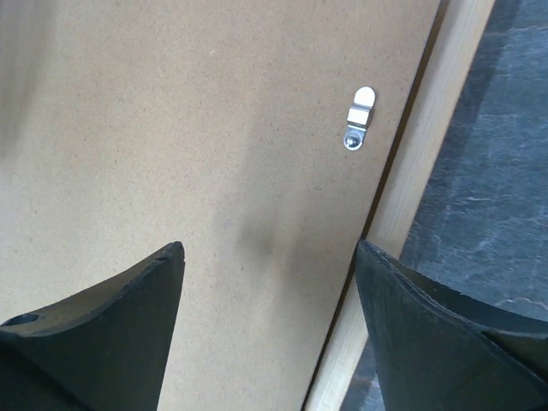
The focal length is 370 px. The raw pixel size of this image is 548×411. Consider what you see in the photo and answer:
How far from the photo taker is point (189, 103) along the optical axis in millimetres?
198

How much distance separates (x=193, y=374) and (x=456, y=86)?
194 mm

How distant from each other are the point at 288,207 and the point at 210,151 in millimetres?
52

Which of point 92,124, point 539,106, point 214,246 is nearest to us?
point 539,106

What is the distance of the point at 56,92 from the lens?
23.8 cm

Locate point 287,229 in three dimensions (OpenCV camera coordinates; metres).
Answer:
(0.006, 0.012, 0.180)

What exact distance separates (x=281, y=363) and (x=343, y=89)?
135mm

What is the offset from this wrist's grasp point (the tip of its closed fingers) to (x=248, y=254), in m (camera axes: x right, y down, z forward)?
(-0.011, 0.007, 0.040)

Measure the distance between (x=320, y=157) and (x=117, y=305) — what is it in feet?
0.37

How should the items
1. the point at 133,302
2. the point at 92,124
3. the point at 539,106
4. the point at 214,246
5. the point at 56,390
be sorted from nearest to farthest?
the point at 56,390, the point at 133,302, the point at 539,106, the point at 214,246, the point at 92,124

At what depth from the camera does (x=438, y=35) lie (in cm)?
14.6

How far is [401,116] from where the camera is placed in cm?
15.5

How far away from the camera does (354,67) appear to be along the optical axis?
16.1 centimetres

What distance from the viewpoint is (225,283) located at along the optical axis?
19.6cm

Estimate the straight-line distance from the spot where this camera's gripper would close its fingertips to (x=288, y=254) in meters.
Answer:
0.03

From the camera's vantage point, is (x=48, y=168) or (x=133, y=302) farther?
(x=48, y=168)

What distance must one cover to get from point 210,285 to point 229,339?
0.100ft

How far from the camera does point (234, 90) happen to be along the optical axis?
187 millimetres

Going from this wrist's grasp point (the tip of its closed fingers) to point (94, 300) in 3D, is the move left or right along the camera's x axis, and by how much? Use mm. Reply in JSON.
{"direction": "left", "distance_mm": 40}

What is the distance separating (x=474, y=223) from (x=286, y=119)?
0.10 m

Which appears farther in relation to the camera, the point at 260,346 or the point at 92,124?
the point at 92,124

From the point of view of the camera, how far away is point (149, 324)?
10.6 cm

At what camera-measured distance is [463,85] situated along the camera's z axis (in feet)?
0.47

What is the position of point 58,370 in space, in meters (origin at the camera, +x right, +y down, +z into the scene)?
(-0.037, 0.028, 0.062)

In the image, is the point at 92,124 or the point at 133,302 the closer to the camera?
the point at 133,302

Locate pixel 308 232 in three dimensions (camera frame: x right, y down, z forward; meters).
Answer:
(0.016, 0.013, 0.175)

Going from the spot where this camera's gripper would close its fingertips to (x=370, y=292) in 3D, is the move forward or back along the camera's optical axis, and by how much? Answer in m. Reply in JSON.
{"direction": "back", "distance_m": 0.022}
